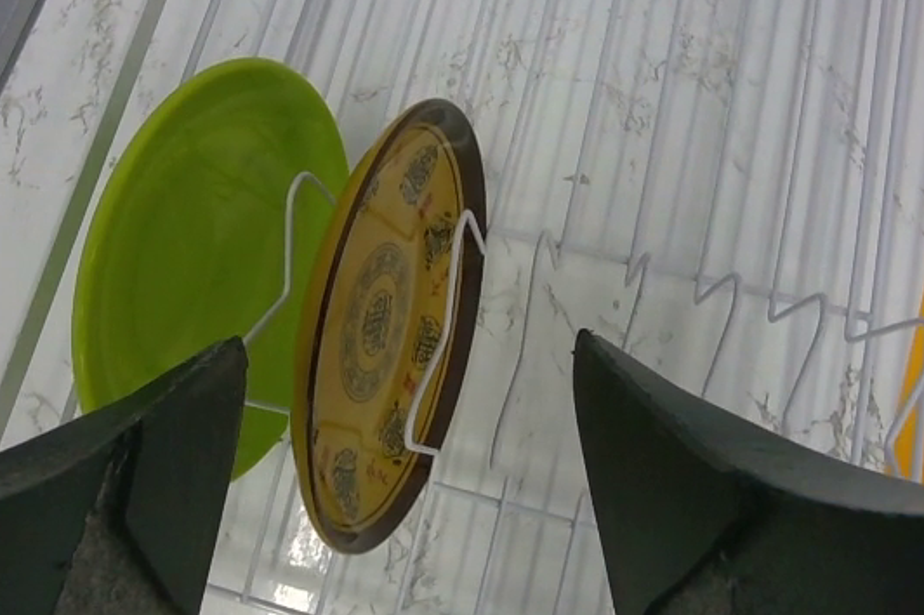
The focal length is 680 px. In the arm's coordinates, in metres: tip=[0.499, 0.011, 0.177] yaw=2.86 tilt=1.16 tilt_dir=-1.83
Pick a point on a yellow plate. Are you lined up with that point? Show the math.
Yellow plate: pixel (370, 285)
Spot straight below the gripper: (422, 403)
Offset right in the image ≈ -0.015 m
Offset up in the image ≈ 0.033 m
Image right, in the arm's axes = (cos(yaw), sin(yaw)) = (cos(2.86), sin(2.86)) = (-0.961, 0.278)
Image up, in the arm's axes = (-sin(yaw), cos(yaw)) = (-0.278, -0.961)
Move = offset right × image right + offset up × image up = -0.015 × (-0.961, 0.278) + 0.033 × (-0.278, -0.961) = (0.005, -0.036) m
Target = tip + move = (0.499, 0.011) + (0.005, -0.036) = (0.504, -0.025) m
Length of the move = √(0.005² + (-0.036)²) = 0.036 m
Lined up (within 0.02 m)? 0.036 ≥ 0.02, so no
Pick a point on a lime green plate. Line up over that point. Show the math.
Lime green plate: pixel (188, 233)
Spot straight below the gripper: (422, 403)
Offset right in the image ≈ -0.066 m
Offset up in the image ≈ 0.042 m
Image right, in the arm's axes = (cos(yaw), sin(yaw)) = (cos(2.86), sin(2.86)) = (-0.961, 0.278)
Image up, in the arm's axes = (-sin(yaw), cos(yaw)) = (-0.278, -0.961)
Move = offset right × image right + offset up × image up = -0.066 × (-0.961, 0.278) + 0.042 × (-0.278, -0.961) = (0.052, -0.059) m
Target = tip + move = (0.499, 0.011) + (0.052, -0.059) = (0.551, -0.048) m
Length of the move = √(0.052² + (-0.059)²) = 0.079 m
Lined up before the move (within 0.02 m)? 0.079 ≥ 0.02, so no
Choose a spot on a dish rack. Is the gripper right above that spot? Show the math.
Dish rack: pixel (683, 75)
Spot straight below the gripper: (422, 403)
Offset right in the image ≈ 0.128 m
Offset up in the image ≈ 0.159 m
Image right, in the arm's axes = (cos(yaw), sin(yaw)) = (cos(2.86), sin(2.86)) = (-0.961, 0.278)
Image up, in the arm's axes = (-sin(yaw), cos(yaw)) = (-0.278, -0.961)
Move = offset right × image right + offset up × image up = 0.128 × (-0.961, 0.278) + 0.159 × (-0.278, -0.961) = (-0.167, -0.117) m
Target = tip + move = (0.499, 0.011) + (-0.167, -0.117) = (0.332, -0.106) m
Length of the move = √((-0.167)² + (-0.117)²) = 0.204 m
Lined up (within 0.02 m)? 0.204 ≥ 0.02, so no
